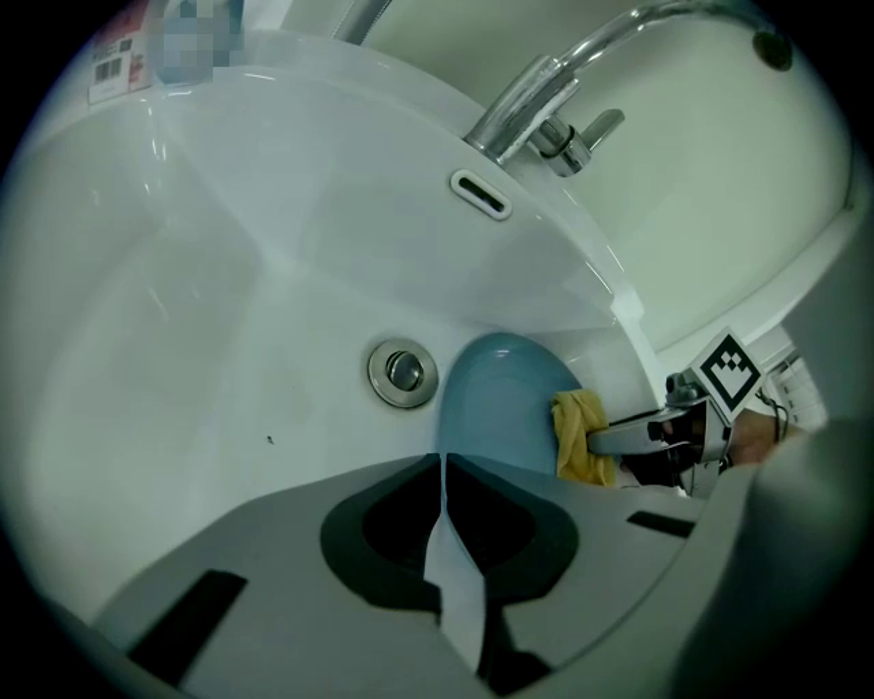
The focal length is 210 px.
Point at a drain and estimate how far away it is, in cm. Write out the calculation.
Pixel: (402, 370)
Edge pixels: (402, 340), (402, 407)
Size in the image = 407 - 340 = 67 px
Physical size ≈ 5.6 cm
Distance from the camera = focal length × physical size / size in the image = 210 × 5.6 / 67 = 17.6 cm
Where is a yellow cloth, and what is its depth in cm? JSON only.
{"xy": [578, 414], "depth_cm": 19.6}
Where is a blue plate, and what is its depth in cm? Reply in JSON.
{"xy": [501, 382], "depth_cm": 21.2}
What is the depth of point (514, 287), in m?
0.193
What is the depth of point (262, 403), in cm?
9.9
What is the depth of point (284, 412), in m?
0.106
